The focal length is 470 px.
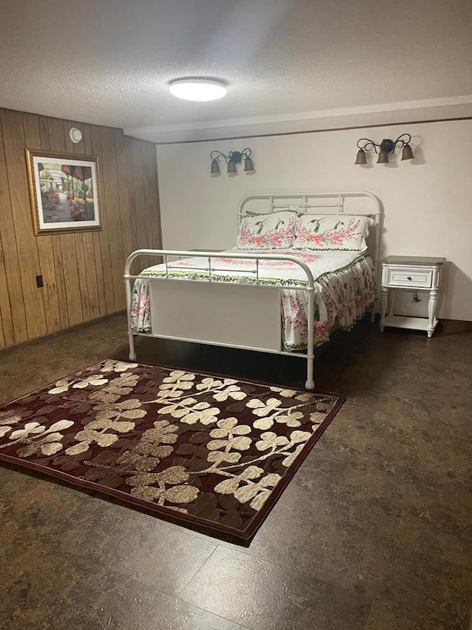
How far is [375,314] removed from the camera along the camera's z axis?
4.95 meters

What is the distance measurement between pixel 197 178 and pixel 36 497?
168 inches

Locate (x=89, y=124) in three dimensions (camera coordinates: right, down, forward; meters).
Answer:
(-1.46, -1.90, 4.66)

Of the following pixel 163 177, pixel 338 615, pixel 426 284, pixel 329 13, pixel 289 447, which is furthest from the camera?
pixel 163 177

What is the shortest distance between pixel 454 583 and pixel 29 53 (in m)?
3.05

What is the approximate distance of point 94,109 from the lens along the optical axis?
12.9ft

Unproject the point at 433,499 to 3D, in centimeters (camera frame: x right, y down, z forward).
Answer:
(85, 80, 200)

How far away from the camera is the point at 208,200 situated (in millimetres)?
5528

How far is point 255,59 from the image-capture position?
8.57 ft

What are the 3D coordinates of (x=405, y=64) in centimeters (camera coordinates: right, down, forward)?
(100, -148, 275)

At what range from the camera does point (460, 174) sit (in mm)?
4308

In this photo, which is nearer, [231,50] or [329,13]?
[329,13]

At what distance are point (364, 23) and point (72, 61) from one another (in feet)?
5.18

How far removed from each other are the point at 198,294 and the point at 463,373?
2019mm

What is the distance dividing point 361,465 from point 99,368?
2.16 m

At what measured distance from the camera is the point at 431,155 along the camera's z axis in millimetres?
4378

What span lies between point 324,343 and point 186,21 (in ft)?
7.30

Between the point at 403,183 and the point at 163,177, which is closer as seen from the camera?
the point at 403,183

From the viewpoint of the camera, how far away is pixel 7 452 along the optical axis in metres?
2.42

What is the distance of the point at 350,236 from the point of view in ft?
14.5

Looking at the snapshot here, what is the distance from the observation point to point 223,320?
335 cm

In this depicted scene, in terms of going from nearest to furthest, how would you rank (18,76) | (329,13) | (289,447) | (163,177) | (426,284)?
1. (329,13)
2. (289,447)
3. (18,76)
4. (426,284)
5. (163,177)

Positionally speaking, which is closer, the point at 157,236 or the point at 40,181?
the point at 40,181
